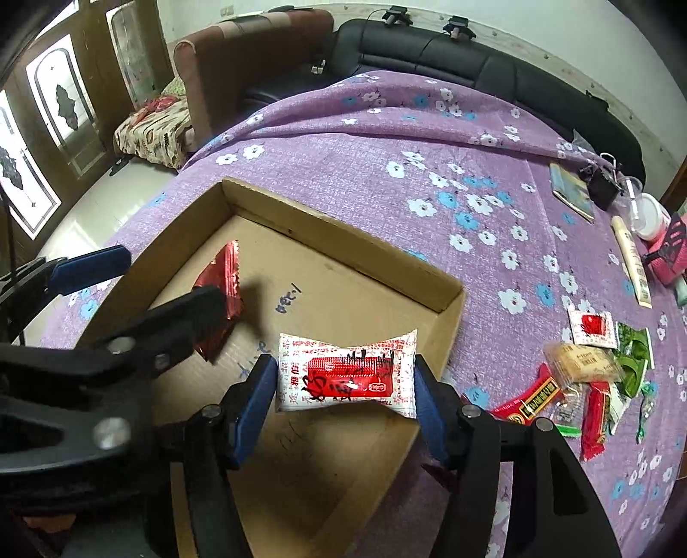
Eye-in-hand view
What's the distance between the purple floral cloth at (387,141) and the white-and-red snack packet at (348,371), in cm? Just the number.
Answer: 27
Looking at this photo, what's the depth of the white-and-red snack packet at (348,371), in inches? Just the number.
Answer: 4
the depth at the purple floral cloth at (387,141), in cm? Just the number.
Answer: 27
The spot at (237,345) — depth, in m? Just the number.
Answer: 0.16
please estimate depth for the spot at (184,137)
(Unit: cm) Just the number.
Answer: 105
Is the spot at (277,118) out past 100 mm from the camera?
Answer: Yes
